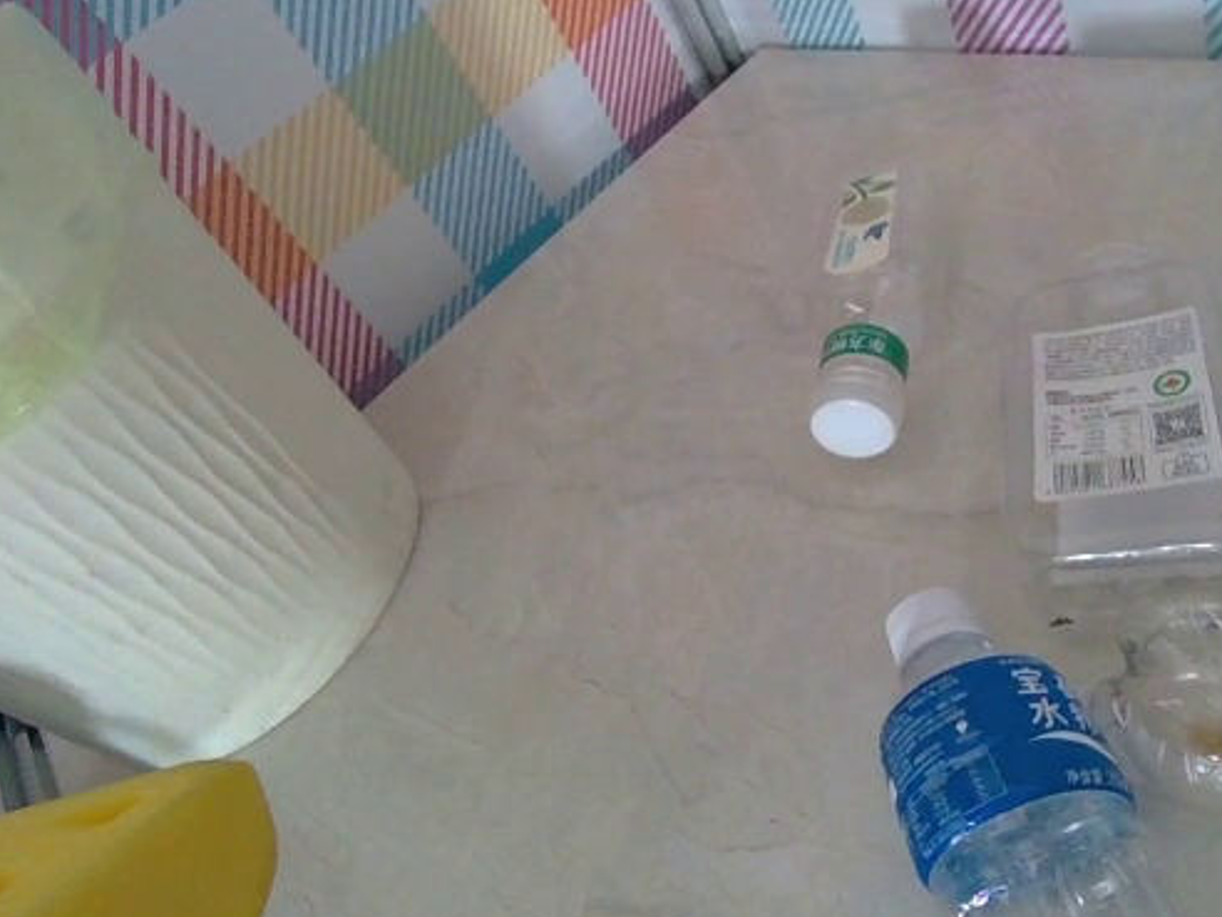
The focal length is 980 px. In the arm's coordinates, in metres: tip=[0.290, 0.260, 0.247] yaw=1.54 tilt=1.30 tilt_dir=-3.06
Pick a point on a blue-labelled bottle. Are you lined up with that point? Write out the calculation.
Blue-labelled bottle: pixel (1012, 771)
Where the gripper would land if it went straight down: below the image
Gap right in the image ≈ 0.006 m
Gap up in the image ≈ 0.087 m
Image right, in the arm's axes = (cos(yaw), sin(yaw)) = (cos(1.54), sin(1.54)) = (0.031, 1.000)
Image up, in the arm's axes = (-sin(yaw), cos(yaw)) = (-1.000, 0.031)
Move = gap right × image right + gap up × image up = 0.006 × (0.031, 1.000) + 0.087 × (-1.000, 0.031) = (-0.087, 0.009) m
New position = tip + move = (0.290, 0.260) + (-0.087, 0.009) = (0.203, 0.269) m
Length of the move = √((-0.087)² + 0.009²) = 0.087 m
Lined up (within 0.02 m)? 0.087 ≥ 0.02, so no
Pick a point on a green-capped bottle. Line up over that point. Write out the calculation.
Green-capped bottle: pixel (863, 299)
Where the gripper would land if it went straight down: below the image
Gap right in the image ≈ -0.014 m
Gap up in the image ≈ 0.326 m
Image right, in the arm's axes = (cos(yaw), sin(yaw)) = (cos(1.54), sin(1.54)) = (0.031, 1.000)
Image up, in the arm's axes = (-sin(yaw), cos(yaw)) = (-1.000, 0.031)
Move = gap right × image right + gap up × image up = -0.014 × (0.031, 1.000) + 0.326 × (-1.000, 0.031) = (-0.326, -0.004) m
New position = tip + move = (0.290, 0.260) + (-0.326, -0.004) = (-0.036, 0.256) m
Length of the move = √((-0.326)² + (-0.004)²) = 0.326 m
Lined up before moving (within 0.02 m)? 0.326 ≥ 0.02, so no
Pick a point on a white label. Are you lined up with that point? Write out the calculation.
White label: pixel (1136, 423)
Where the gripper would land if it went straight down: below the image
Gap right in the image ≈ 0.073 m
Gap up in the image ≈ 0.206 m
Image right, in the arm's axes = (cos(yaw), sin(yaw)) = (cos(1.54), sin(1.54)) = (0.031, 1.000)
Image up, in the arm's axes = (-sin(yaw), cos(yaw)) = (-1.000, 0.031)
Move = gap right × image right + gap up × image up = 0.073 × (0.031, 1.000) + 0.206 × (-1.000, 0.031) = (-0.204, 0.079) m
New position = tip + move = (0.290, 0.260) + (-0.204, 0.079) = (0.086, 0.339) m
Length of the move = √((-0.204)² + 0.079²) = 0.219 m
Lined up (within 0.02 m)? 0.219 ≥ 0.02, so no
